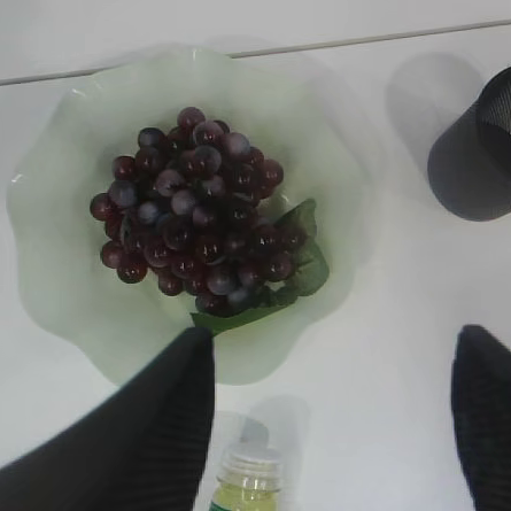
Question: To crop this photo so the grape seen at [102, 209] stays in but the bottle seen at [248, 477] is cut off, which side should I trim from, left or right?
Answer: Right

Question: If someone viewed this photo upside down, would the grape seen at [102, 209] look higher than the bottle seen at [248, 477] to them?
Answer: No

